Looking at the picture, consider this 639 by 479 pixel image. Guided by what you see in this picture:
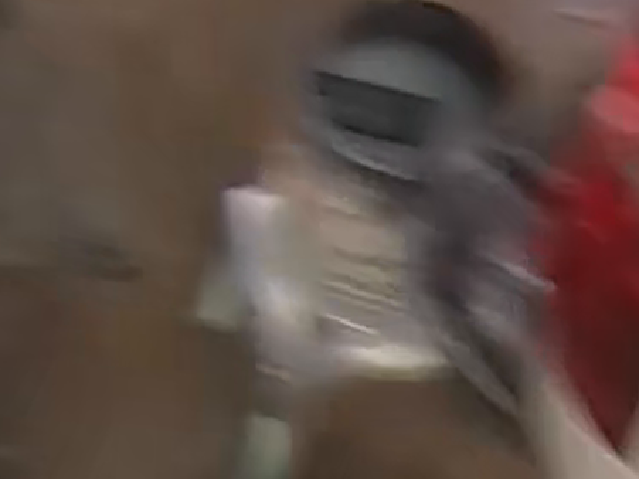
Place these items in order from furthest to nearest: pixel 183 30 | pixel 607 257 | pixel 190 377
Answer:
1. pixel 183 30
2. pixel 190 377
3. pixel 607 257

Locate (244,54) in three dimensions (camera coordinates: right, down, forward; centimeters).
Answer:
(-13.0, -32.0, 194.7)

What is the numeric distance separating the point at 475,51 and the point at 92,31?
0.934m

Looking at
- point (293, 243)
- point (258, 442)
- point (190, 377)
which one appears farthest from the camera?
point (190, 377)

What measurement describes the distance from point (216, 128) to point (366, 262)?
0.795 meters

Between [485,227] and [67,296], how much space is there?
1059 millimetres

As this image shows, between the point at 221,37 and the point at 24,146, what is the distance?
392mm

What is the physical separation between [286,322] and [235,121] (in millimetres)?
691

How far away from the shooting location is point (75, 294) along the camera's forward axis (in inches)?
71.20

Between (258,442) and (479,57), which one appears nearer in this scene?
(479,57)

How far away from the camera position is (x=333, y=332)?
4.136ft

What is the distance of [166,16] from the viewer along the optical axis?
2008 millimetres

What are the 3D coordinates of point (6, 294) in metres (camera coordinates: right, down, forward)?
(-0.501, 0.087, 1.801)

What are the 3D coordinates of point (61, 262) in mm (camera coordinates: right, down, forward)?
(-416, 37, 1819)

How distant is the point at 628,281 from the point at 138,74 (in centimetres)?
128.7

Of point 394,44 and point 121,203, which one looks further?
point 121,203

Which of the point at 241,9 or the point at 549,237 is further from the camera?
the point at 241,9

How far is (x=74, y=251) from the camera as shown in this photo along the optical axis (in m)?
1.827

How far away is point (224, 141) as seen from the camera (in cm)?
191.8

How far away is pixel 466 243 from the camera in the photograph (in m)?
0.896

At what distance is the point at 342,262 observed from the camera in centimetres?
121.9

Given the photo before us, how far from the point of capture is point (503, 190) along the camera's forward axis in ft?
2.981

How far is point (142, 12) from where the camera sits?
2.018 m
